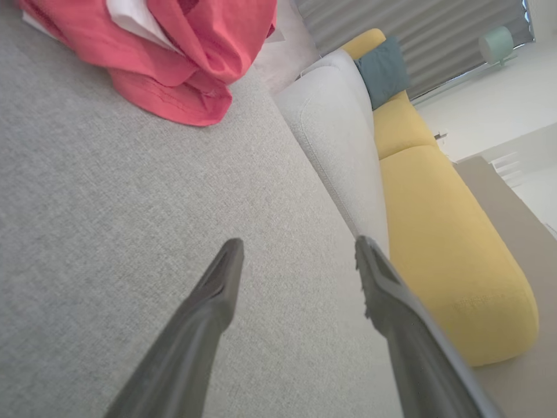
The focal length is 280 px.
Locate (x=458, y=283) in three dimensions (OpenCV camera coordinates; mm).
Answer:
(483, 200, 718)

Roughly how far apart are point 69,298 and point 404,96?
2924 mm

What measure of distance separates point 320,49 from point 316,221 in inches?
140.13

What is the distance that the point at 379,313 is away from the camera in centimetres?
7.6

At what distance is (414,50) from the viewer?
313.8 centimetres

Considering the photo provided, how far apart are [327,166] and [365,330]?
0.386m

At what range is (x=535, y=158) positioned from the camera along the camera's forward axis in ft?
5.379

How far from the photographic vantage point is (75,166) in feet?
0.472

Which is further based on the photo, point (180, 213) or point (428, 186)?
point (428, 186)

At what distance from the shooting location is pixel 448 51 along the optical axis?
3.072 metres

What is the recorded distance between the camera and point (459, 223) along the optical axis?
89.7 cm

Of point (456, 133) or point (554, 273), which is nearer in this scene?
point (554, 273)

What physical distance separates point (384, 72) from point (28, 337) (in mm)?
2847

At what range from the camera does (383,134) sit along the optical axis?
1916mm

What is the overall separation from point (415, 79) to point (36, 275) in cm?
391.9

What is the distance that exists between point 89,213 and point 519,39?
427.4 centimetres

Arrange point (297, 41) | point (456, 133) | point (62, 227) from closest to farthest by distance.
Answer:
point (62, 227) → point (456, 133) → point (297, 41)

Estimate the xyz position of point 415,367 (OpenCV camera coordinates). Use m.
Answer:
(0.030, 0.035, 0.058)

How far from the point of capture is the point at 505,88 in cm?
226.5

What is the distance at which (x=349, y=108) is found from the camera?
110.5 cm

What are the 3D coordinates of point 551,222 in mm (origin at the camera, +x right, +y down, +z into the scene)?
(1417, 68, 1338)

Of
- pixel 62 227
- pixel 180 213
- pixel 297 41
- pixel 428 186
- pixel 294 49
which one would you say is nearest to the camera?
pixel 62 227
